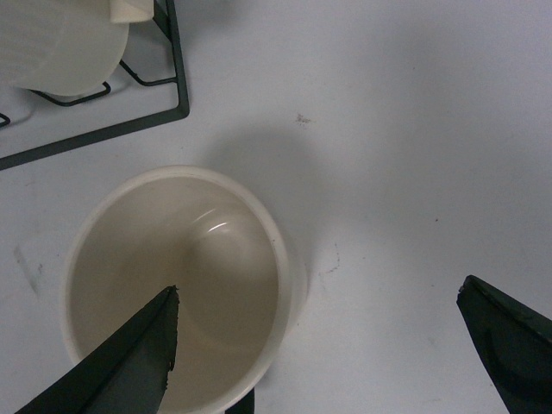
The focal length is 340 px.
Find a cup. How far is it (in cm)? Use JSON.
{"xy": [181, 226], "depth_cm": 21.4}
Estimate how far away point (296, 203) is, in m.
0.21
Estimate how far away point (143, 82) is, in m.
0.23
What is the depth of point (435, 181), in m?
0.20
